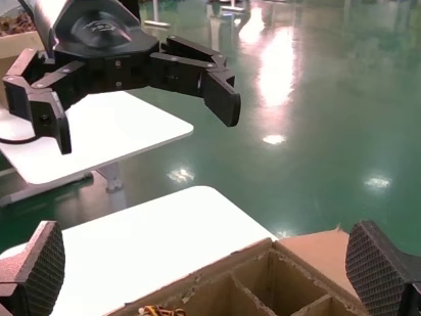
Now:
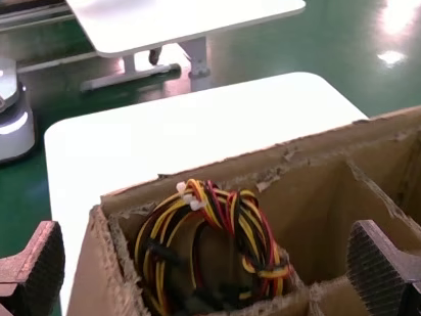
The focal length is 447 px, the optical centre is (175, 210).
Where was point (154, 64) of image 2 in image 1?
[69, 176]
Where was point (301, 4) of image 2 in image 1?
[191, 128]
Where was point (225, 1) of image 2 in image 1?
[129, 130]
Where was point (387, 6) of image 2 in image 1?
[261, 106]
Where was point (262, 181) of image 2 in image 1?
[184, 297]
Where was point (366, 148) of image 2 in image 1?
[240, 267]
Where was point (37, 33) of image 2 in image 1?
out of view
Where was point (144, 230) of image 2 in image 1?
out of view
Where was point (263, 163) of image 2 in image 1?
[184, 286]
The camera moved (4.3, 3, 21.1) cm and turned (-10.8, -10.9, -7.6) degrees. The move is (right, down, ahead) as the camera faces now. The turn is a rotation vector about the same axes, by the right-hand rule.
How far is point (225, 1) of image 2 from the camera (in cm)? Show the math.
Same point in image 1: (129, 130)
Lens distortion: small
Corrected for the turn = (129, 130) rotated by (10.8, 10.9, 7.6) degrees = (232, 39)
Shift in y = 39 - 1 = 38 px
Pixels from centre = 39 - 210 = -171 px
Depth = (focal length * move down - pixels from centre * move ahead) / shift = (447 * 3 - (-171) * 21.1) / 38 = (1341 - (-3608.1)) / 38 = 4949.1 / 38 = 130.2 cm
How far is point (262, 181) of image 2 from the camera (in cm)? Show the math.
Same point in image 1: (184, 297)
Lens distortion: small
Corrected for the turn = (184, 297) rotated by (10.8, 10.9, 7.6) degrees = (263, 219)
Shift in y = 219 - 181 = 38 px
Pixels from centre = 219 - 210 = 9 px
Depth = (focal length * move down - pixels from centre * move ahead) / shift = (447 * 3 - 9 * 21.1) / 38 = (1341 - 189.9) / 38 = 1151.1 / 38 = 30.3 cm
